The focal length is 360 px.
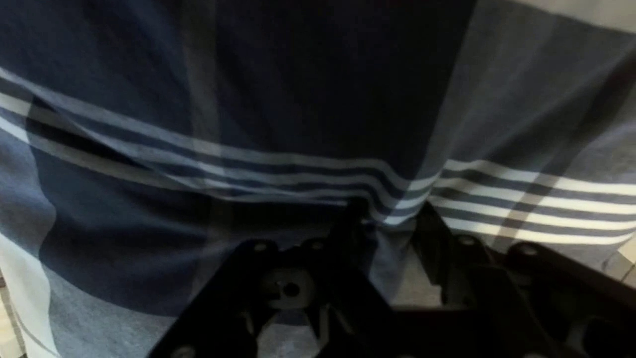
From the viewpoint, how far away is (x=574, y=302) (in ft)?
0.366

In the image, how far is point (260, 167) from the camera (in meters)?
0.141

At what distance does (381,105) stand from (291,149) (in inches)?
1.45

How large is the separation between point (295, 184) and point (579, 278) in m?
0.100

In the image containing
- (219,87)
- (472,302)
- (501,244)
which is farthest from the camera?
(501,244)

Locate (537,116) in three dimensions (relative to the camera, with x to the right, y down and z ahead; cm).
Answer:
(7.9, -2.4, 13.3)

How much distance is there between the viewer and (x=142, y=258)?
0.609ft

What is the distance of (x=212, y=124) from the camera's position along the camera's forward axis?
0.134 meters

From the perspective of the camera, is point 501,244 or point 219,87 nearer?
point 219,87

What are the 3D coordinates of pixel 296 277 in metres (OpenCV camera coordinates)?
(-0.007, 0.030, 0.112)

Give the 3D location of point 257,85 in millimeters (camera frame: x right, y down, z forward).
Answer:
(-22, -33, 125)

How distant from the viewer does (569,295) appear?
0.368ft

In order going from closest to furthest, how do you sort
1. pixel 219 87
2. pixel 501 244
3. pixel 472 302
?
pixel 472 302 < pixel 219 87 < pixel 501 244

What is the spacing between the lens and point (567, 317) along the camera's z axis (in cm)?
11.4

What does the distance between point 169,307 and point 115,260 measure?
0.037m

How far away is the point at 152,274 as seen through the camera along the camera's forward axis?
189 mm

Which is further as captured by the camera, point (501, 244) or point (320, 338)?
point (501, 244)

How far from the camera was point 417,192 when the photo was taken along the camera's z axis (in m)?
0.144

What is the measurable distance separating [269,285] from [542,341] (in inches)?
2.89

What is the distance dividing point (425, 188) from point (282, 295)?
2.68 inches

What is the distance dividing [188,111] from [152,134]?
0.061 feet

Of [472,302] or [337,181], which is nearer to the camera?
[472,302]

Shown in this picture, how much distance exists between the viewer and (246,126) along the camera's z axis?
0.133 m
